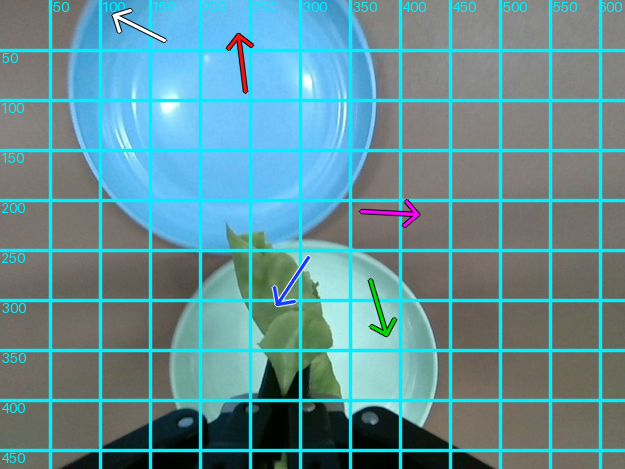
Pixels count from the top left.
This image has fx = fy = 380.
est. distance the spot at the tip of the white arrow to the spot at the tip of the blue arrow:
24.8 cm
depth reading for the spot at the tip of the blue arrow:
14.3 cm
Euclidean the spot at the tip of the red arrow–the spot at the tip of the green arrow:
25.4 cm
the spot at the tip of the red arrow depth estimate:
27.0 cm
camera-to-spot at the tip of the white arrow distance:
26.2 cm
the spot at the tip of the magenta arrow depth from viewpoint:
29.7 cm
